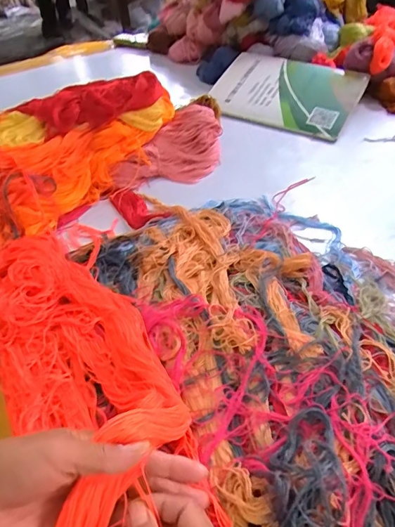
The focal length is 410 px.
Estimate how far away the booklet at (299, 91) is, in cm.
88.5
